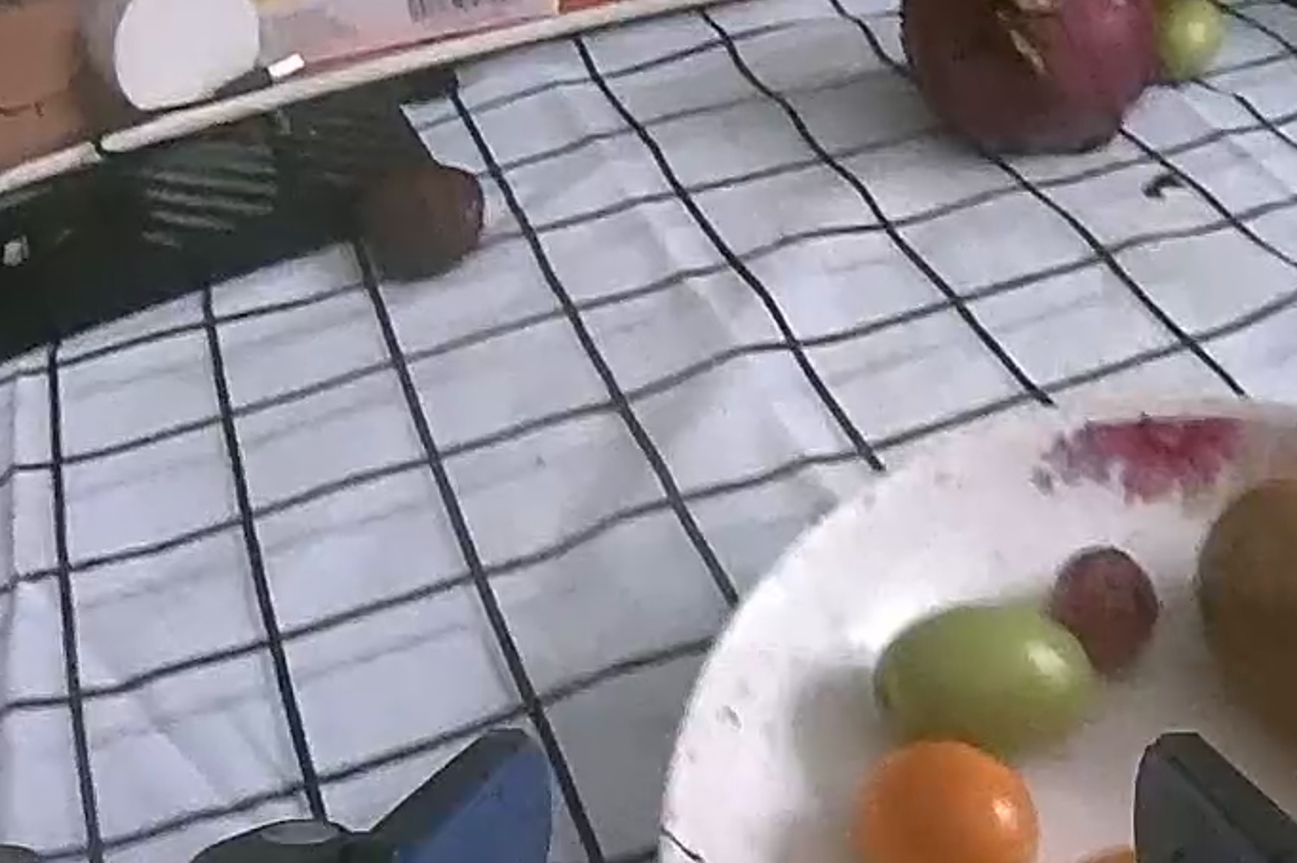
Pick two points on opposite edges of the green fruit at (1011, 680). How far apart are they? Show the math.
Physical span ≈ 3.8 cm
Endpoints: (881, 657), (1091, 695)
Span in the image = sqrt((1091 - 881)^2 + (695 - 657)^2) = 213 px
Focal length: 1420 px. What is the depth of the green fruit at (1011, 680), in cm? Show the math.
Depth = focal length * physical span / span in the image = 1420 * 3.8 / 213 = 25.3 cm
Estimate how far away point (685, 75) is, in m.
0.460
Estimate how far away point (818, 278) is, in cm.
37.5
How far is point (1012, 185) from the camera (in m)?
0.412
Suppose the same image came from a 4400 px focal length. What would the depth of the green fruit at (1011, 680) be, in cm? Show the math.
Depth = focal length * physical span / span in the image = 4400 * 3.8 / 213 = 78.5 cm
